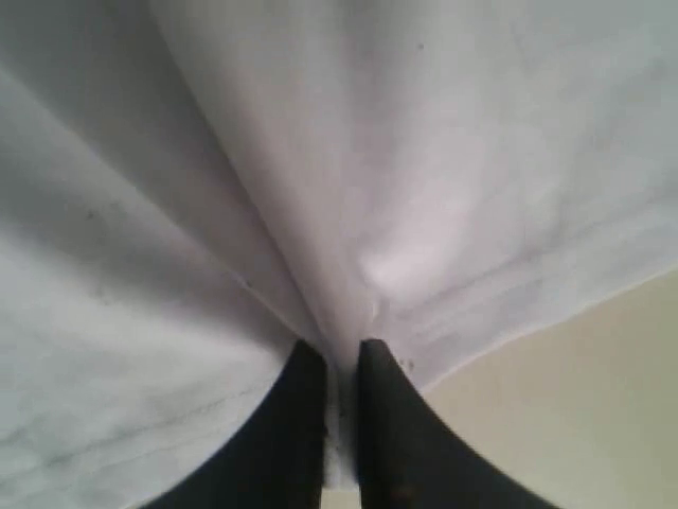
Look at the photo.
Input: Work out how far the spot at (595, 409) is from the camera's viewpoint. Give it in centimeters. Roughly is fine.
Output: The camera is separated from the spot at (595, 409) by 16cm.
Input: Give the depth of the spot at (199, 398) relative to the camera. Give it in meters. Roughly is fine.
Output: The estimated depth of the spot at (199, 398) from the camera is 0.15m.
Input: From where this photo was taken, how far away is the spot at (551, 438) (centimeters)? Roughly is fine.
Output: The estimated depth of the spot at (551, 438) from the camera is 16cm.
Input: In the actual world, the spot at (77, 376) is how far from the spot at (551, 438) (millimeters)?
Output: The 3D distance between the spot at (77, 376) and the spot at (551, 438) comes to 138mm.
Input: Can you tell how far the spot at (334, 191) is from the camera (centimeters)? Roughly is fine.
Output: Relative to the camera, the spot at (334, 191) sits at a depth of 13cm.
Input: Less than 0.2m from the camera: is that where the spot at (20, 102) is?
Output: Yes
